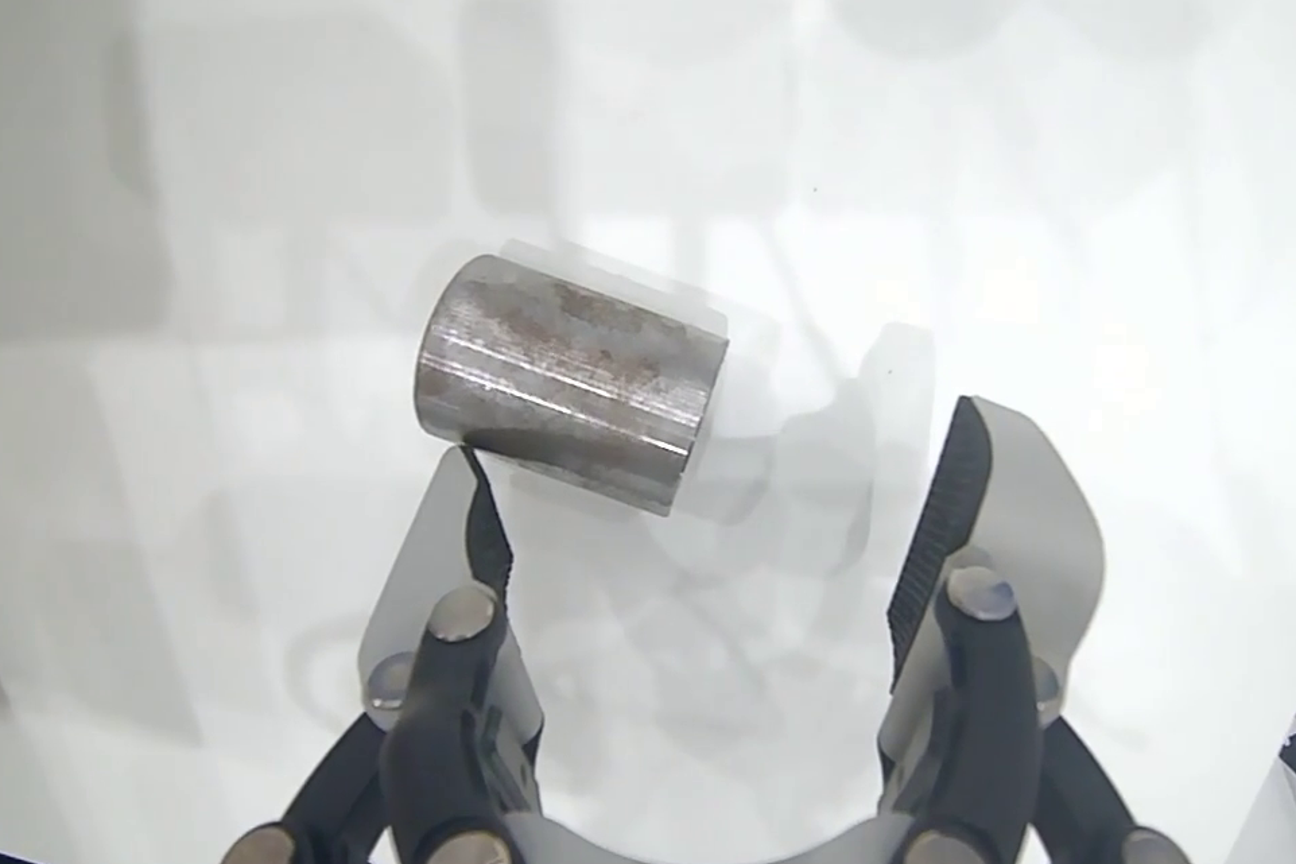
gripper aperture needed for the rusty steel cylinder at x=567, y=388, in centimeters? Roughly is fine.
4 cm
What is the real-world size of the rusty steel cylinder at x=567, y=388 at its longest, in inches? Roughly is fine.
2 in
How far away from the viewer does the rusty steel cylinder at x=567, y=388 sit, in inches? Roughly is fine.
5 in
